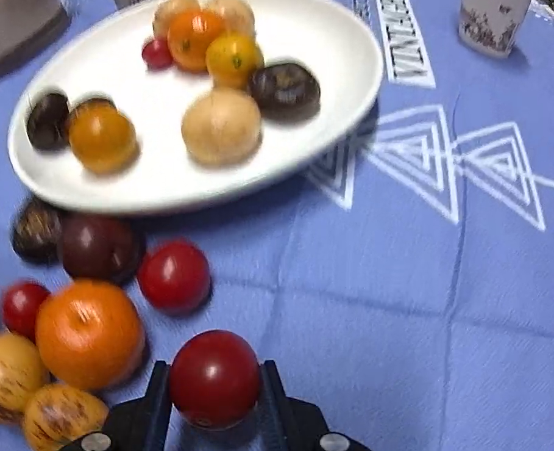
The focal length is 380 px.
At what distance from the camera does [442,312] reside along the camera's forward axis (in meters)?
0.161

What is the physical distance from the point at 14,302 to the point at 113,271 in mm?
55

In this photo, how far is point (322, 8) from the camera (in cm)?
26.2

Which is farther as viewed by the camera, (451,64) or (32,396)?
(451,64)

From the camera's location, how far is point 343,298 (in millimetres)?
168

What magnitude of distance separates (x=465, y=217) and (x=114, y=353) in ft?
0.609

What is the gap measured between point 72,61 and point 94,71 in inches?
0.92

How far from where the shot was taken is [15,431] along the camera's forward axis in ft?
0.445

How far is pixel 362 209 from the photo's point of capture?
0.195 metres

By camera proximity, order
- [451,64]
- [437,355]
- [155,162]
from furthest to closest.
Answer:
[451,64]
[155,162]
[437,355]

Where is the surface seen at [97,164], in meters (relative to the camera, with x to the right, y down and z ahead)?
(-0.100, -0.037, 0.194)

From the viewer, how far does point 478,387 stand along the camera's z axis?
0.141 metres

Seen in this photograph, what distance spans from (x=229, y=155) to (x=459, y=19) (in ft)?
0.890

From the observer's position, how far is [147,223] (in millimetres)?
197

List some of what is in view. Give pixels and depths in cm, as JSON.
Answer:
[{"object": "red tomato", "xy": [214, 378], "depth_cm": 10.1}, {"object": "desk", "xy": [493, 306], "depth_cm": 16.0}]

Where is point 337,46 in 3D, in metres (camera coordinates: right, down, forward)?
(0.048, -0.131, 0.249)

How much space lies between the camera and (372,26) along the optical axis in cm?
29.8

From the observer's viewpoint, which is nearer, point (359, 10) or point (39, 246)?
point (39, 246)
